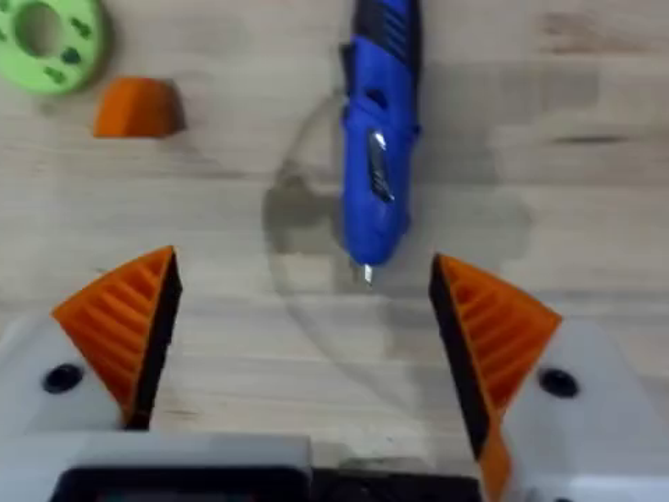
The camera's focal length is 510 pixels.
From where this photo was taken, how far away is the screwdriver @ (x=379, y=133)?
~33.8 cm

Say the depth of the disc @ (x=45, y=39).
~36.2 cm

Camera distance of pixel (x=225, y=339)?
~41.8 cm

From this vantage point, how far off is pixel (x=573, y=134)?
~37.8 cm

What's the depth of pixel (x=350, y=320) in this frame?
~41.2 cm

